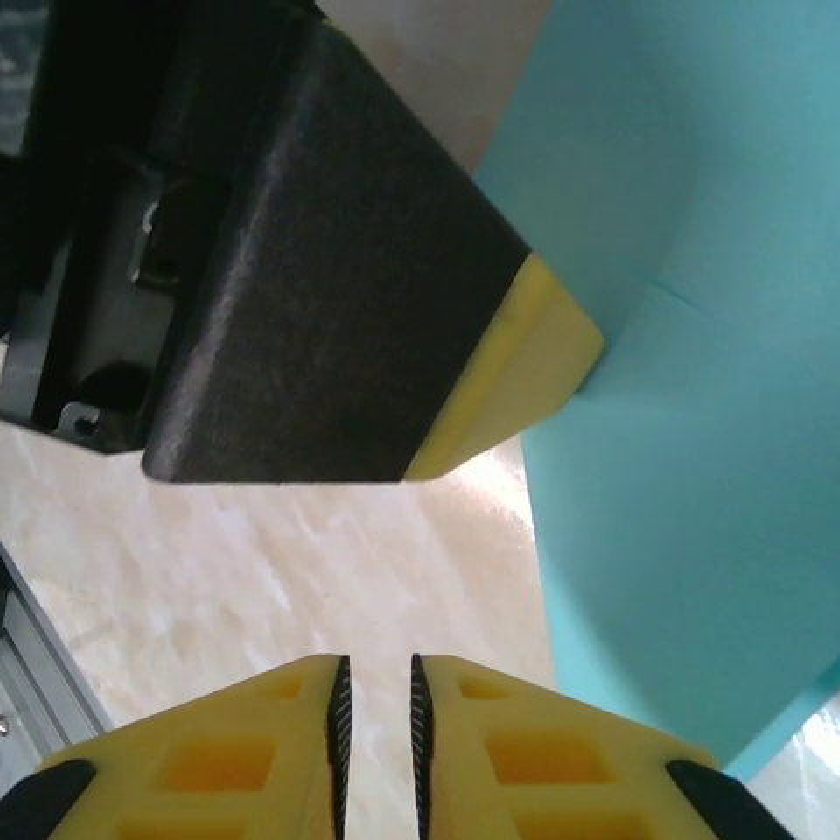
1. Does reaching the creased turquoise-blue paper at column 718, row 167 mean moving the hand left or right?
right
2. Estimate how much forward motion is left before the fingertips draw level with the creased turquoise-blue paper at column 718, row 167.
41 mm
